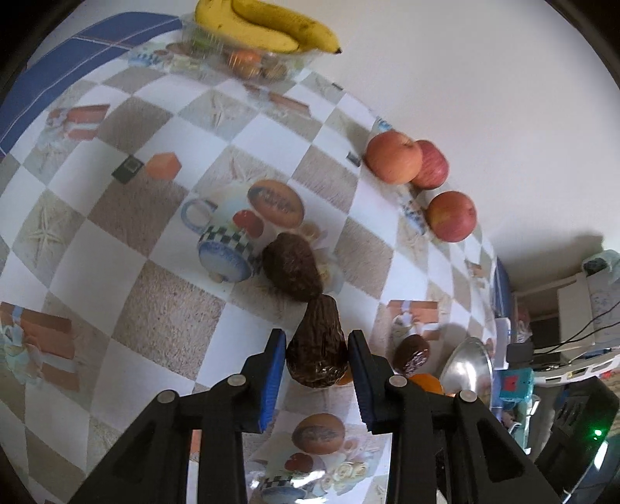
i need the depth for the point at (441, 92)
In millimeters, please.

About 255 mm from the camera.

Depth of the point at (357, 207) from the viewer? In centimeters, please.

The camera is 24.0 cm from the point at (357, 207).

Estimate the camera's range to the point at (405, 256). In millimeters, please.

Estimated at 262 mm.

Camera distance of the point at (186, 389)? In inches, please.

Its depth is about 5.1 in.

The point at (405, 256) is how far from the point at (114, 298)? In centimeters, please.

I get 28.2 cm.

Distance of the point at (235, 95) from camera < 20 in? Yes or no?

Yes.

